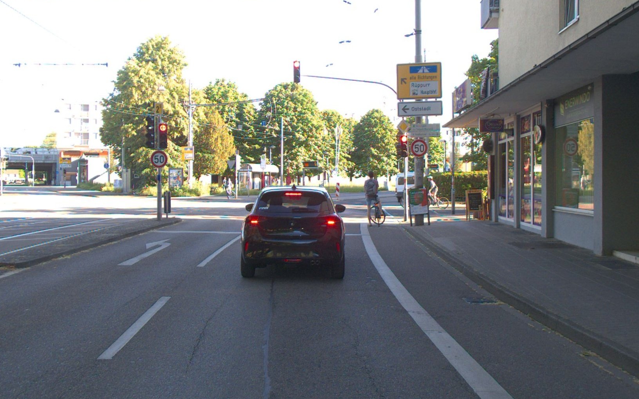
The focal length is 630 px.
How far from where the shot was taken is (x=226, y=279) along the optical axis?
32.9 ft

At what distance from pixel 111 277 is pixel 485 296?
5.74 meters

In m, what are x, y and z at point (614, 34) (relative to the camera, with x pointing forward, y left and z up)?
(8.22, -3.84, 2.05)

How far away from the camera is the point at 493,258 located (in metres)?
11.8

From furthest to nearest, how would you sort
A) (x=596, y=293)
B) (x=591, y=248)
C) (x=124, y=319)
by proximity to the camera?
1. (x=591, y=248)
2. (x=596, y=293)
3. (x=124, y=319)

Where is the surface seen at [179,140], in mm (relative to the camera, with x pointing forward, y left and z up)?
(68868, 15352, 6085)

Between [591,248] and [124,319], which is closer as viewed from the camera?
[124,319]

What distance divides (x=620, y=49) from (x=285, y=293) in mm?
5931

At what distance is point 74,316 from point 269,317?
2.21m

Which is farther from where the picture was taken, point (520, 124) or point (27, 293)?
point (520, 124)

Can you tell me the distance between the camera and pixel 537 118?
16.6m

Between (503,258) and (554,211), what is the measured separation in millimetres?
4227

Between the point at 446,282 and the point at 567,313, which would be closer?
the point at 567,313

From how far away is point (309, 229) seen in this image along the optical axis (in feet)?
32.5

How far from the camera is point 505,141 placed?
66.3 ft

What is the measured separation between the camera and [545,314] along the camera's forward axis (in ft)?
24.4

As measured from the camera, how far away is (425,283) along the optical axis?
10050 mm

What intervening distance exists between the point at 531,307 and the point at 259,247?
4.08 m

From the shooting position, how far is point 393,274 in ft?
35.7

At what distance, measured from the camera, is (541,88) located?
525 inches

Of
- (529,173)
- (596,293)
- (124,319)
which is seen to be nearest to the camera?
(124,319)

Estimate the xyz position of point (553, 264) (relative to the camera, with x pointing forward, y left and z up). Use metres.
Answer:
(10.74, -3.94, -1.05)

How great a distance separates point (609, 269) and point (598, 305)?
114 inches
